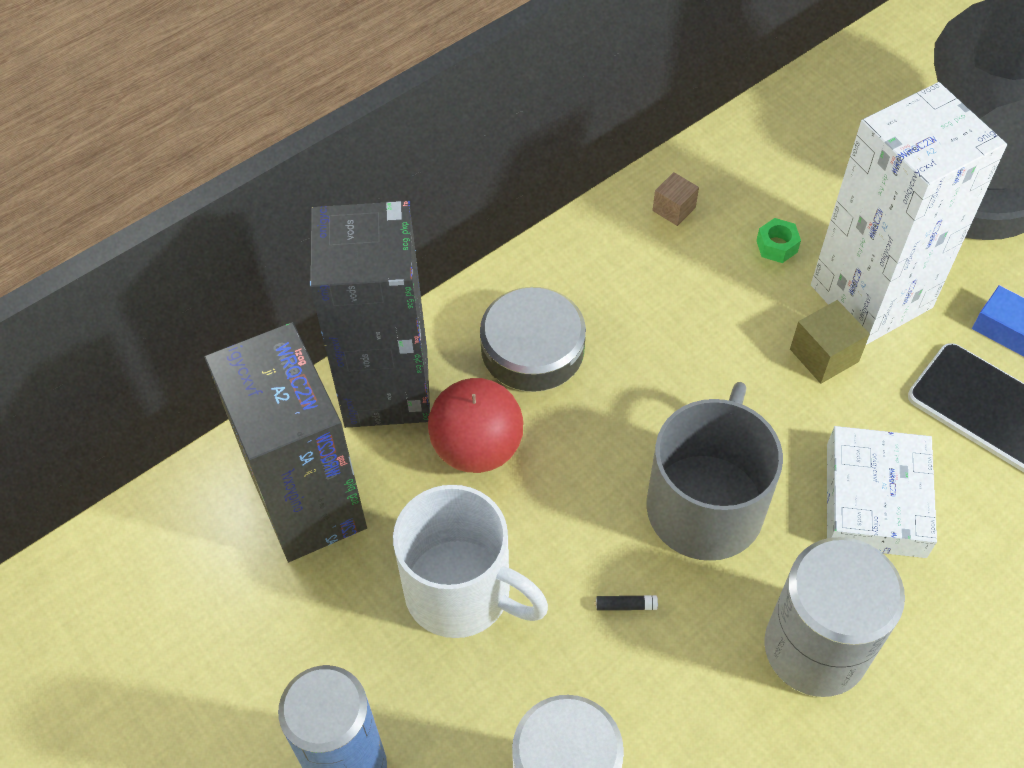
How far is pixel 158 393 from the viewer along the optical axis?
1.093 meters

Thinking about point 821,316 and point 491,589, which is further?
point 821,316

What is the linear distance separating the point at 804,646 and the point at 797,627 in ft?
0.057

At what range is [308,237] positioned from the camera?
108.1cm

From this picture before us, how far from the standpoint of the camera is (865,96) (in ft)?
3.949

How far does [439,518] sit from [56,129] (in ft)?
4.543

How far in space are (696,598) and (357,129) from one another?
0.453 m

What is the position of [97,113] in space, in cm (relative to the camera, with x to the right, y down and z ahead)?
(-66.2, -43.2, 204.5)

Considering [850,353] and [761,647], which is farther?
[850,353]

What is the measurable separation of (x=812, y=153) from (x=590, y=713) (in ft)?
2.012

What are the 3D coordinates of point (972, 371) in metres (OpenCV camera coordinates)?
(0.370, -0.010, 1.029)

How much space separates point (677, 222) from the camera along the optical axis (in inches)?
44.06

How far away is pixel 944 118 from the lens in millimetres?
918

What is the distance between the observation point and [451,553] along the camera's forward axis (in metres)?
0.954

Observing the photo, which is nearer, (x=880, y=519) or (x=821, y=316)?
(x=880, y=519)

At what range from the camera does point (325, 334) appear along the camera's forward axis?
90.6cm

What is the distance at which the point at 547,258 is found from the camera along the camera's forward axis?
1.106 m
